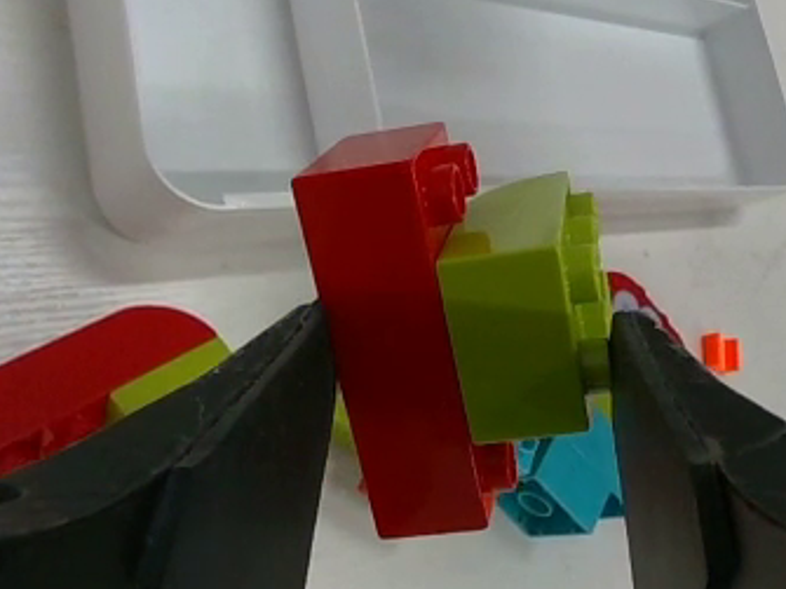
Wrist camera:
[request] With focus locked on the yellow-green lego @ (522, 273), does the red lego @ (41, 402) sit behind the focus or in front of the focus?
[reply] behind the focus
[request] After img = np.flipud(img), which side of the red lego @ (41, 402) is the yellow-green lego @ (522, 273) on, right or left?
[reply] right
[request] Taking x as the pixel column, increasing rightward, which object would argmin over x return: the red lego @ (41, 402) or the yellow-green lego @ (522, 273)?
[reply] the red lego
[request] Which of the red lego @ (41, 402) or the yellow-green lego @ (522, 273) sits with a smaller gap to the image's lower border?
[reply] the red lego
